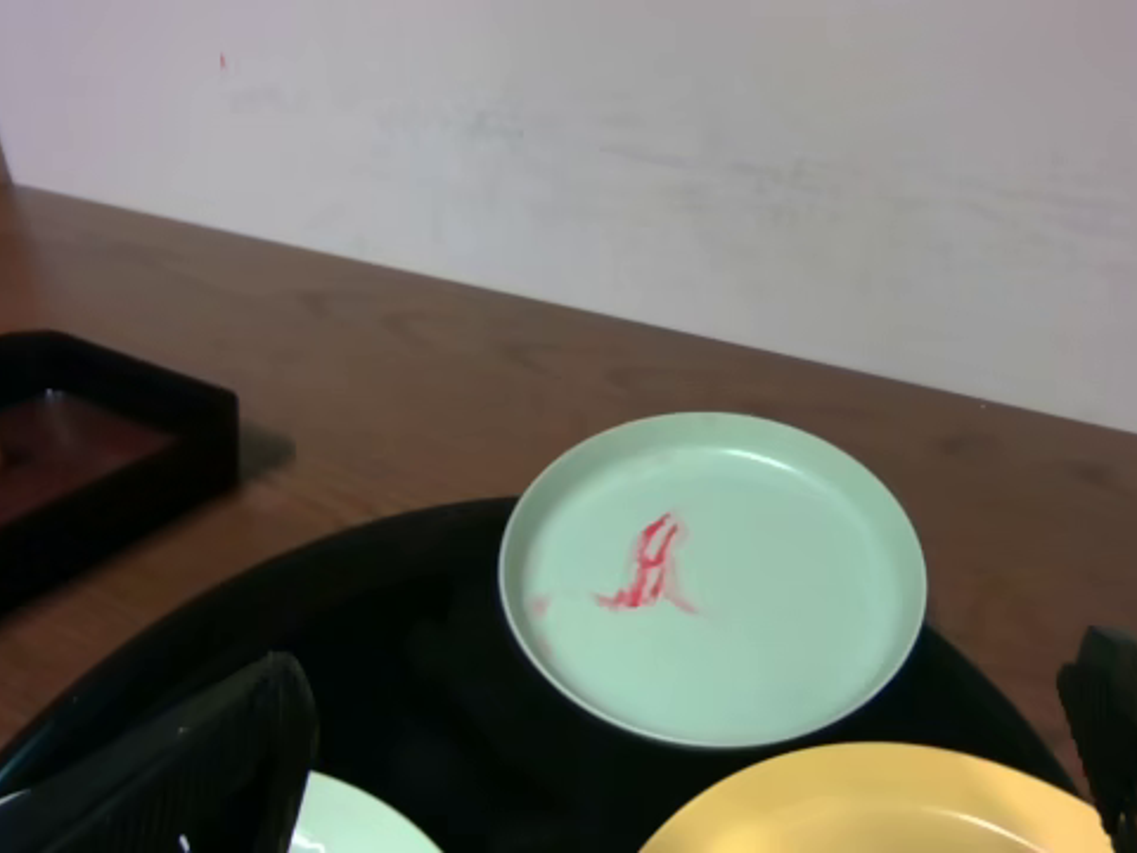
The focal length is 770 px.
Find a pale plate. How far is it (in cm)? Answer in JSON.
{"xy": [714, 579], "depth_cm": 34.9}
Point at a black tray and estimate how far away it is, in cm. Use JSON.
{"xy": [455, 735], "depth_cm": 28.3}
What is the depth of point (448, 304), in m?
0.662
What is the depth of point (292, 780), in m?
0.091
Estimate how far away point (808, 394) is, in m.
0.572
